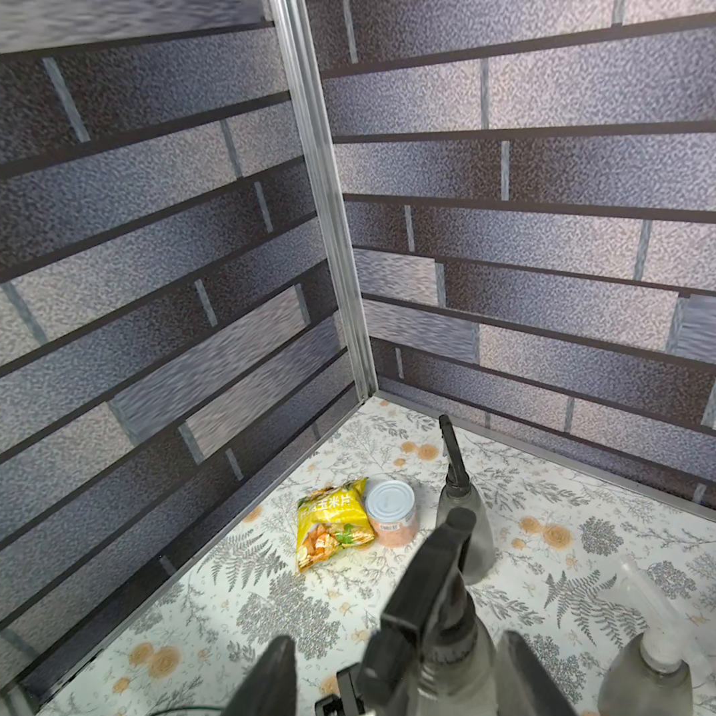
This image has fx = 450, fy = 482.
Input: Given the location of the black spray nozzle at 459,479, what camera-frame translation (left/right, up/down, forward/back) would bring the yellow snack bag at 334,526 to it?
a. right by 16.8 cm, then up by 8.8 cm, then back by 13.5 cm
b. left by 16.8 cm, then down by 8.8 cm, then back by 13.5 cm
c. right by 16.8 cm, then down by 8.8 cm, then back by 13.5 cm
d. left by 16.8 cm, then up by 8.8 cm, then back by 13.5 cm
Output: a.
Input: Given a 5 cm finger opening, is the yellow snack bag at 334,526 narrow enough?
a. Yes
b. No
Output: b.
